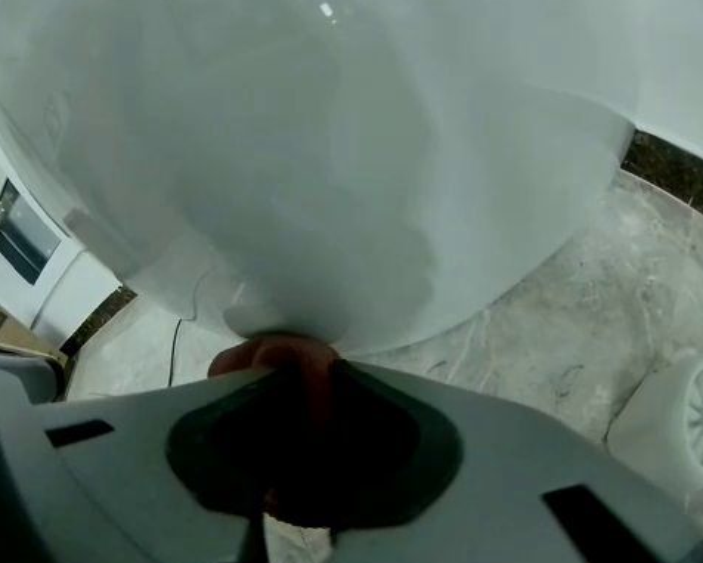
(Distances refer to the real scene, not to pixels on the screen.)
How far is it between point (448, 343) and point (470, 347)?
0.027m

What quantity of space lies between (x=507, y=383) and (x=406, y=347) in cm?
12.5

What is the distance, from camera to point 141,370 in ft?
1.485

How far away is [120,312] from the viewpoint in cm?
75.5

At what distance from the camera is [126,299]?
2.479 feet

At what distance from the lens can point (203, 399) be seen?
0.056 meters

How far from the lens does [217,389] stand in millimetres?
64

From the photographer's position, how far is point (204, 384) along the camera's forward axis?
6.5 cm

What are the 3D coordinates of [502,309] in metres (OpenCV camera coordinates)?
(0.195, 0.040, 0.266)

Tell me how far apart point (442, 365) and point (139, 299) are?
1.144 m

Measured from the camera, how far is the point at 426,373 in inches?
10.26

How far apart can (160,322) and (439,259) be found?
0.780 metres

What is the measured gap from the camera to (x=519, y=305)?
0.261 m

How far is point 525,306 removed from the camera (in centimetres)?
25.6

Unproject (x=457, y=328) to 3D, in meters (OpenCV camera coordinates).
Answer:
(0.135, 0.062, 0.277)

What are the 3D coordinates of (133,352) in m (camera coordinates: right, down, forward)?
(-0.688, 0.257, 0.519)
